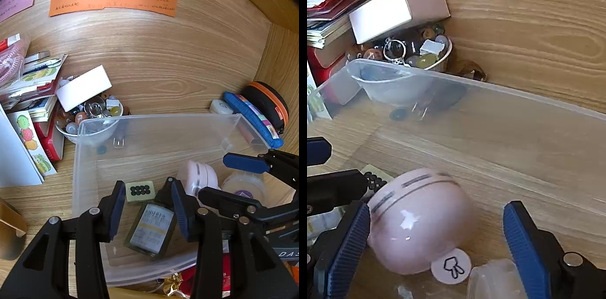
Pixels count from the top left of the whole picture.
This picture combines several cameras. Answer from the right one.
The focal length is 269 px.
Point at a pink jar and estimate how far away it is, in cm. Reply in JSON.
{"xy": [415, 221], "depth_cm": 12.1}
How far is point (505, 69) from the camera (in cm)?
28.2
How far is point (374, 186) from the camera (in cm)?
18.9
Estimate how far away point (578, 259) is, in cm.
7.1
